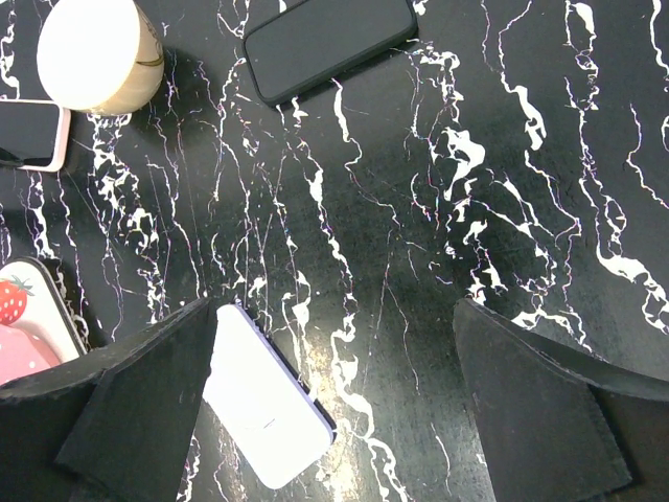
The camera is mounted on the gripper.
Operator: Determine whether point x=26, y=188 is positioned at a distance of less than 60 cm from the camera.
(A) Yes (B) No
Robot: (A) Yes
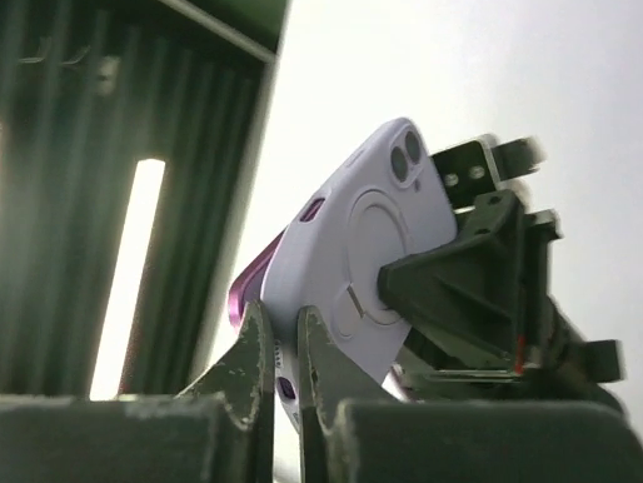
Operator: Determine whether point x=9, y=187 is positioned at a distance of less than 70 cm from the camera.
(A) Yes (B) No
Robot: (B) No
